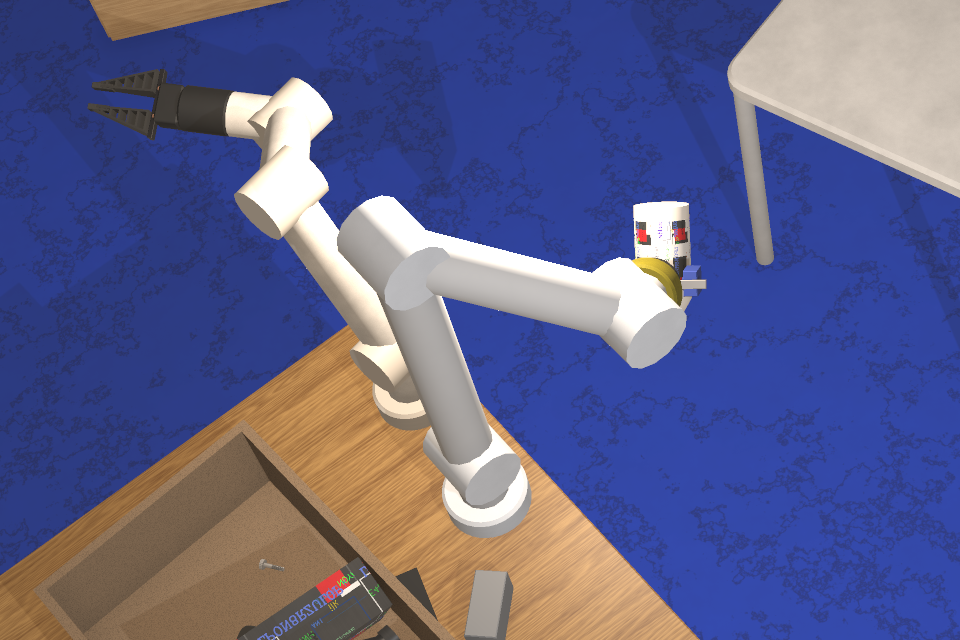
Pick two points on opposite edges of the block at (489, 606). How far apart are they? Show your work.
Real size ≈ 4.4 cm
Edge pixels: (470, 603), (509, 609)
Size in the image = √((509 − 470)² + (609 − 603)²) = 39 px
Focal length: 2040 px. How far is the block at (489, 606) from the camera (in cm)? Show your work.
Distance from the camera = focal length × real size ÷ size in the image = 2040 × 4.4 ÷ 39 = 230.2 cm
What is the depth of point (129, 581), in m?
2.35
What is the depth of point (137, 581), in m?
2.36
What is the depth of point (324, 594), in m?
2.17
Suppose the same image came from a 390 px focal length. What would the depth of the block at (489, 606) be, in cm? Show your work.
Distance from the camera = focal length × real size ÷ size in the image = 390 × 4.4 ÷ 39 = 44.0 cm
